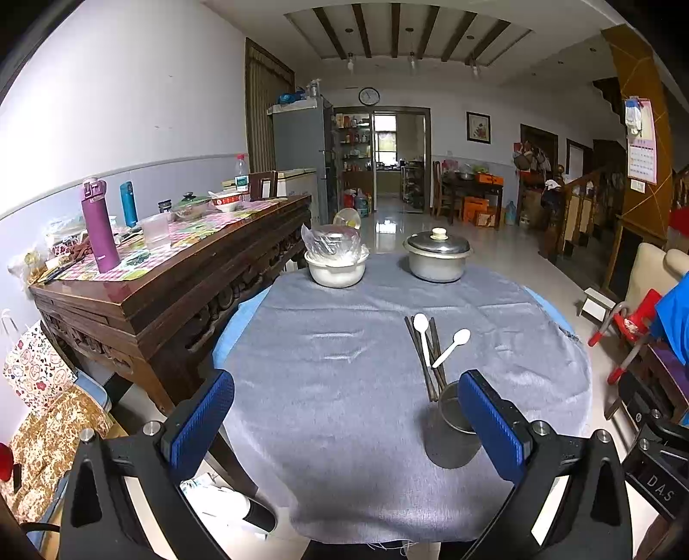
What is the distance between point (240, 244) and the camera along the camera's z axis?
0.627 m

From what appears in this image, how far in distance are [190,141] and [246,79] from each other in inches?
48.78

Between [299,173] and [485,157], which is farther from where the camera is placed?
[485,157]

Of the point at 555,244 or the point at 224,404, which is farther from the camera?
the point at 555,244

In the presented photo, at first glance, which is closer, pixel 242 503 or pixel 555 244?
pixel 242 503

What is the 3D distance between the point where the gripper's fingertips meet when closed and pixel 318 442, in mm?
264

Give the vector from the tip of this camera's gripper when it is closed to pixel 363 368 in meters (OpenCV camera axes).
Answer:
(0.035, 0.095, 0.331)

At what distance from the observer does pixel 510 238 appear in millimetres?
3359

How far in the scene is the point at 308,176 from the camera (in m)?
2.357

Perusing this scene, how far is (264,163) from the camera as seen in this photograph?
2.650 meters

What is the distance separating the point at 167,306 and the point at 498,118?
5.498 meters

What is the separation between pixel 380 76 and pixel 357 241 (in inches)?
184.88

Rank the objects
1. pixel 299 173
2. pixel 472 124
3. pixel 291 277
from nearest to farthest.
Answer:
pixel 291 277 < pixel 299 173 < pixel 472 124

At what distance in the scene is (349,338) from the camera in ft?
1.762

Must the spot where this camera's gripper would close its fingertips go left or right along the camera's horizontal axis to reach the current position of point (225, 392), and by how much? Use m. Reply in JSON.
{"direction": "left", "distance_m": 0.051}

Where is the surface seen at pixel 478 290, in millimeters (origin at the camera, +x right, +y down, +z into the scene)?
(390, -17, 700)

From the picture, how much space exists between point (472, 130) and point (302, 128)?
3.195 meters

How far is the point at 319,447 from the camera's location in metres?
0.321

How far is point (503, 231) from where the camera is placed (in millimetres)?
3608

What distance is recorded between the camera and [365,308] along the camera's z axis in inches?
25.08

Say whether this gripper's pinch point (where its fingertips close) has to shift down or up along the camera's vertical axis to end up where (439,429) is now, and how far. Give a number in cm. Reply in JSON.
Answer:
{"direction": "down", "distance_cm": 11.8}

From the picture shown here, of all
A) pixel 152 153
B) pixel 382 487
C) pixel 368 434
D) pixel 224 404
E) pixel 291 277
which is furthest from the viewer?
pixel 152 153

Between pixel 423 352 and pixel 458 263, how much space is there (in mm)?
354

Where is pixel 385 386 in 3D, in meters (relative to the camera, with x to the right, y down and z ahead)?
(0.069, 0.151, 0.419)

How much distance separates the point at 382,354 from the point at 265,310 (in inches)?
12.41

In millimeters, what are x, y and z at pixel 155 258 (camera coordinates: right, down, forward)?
(-393, -78, 446)

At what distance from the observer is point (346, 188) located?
180.47 inches
